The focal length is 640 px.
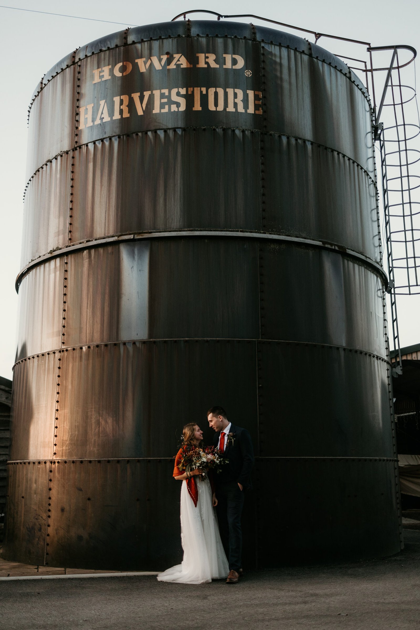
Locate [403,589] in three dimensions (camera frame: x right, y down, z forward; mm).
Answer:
(2090, 2973, 6887)

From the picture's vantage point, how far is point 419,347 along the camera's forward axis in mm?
19703

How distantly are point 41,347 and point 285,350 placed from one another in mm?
3687

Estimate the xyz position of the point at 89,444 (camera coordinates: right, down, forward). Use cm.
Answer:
(-166, 177, 873)

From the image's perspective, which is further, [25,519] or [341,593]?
[25,519]

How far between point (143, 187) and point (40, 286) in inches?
91.1

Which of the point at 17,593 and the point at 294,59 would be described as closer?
the point at 17,593

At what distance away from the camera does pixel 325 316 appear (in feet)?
30.3

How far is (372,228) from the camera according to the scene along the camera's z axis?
34.9 feet

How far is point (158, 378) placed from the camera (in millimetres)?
8617

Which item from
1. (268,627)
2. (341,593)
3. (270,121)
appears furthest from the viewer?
(270,121)

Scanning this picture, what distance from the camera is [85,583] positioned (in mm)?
7547

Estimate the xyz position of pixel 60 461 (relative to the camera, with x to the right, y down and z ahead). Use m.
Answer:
(-2.09, 2.05, 8.92)

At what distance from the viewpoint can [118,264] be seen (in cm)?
911

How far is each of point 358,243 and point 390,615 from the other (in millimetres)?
5813

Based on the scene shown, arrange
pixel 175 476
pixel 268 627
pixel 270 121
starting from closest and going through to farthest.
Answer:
pixel 268 627, pixel 175 476, pixel 270 121

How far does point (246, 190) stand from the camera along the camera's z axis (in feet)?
30.2

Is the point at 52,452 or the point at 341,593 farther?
the point at 52,452

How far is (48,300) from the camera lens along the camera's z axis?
31.8 ft

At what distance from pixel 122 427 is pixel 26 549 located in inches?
93.2

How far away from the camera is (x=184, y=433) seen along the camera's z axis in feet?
26.8

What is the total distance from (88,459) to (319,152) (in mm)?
5697

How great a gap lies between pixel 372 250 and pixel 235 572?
561cm
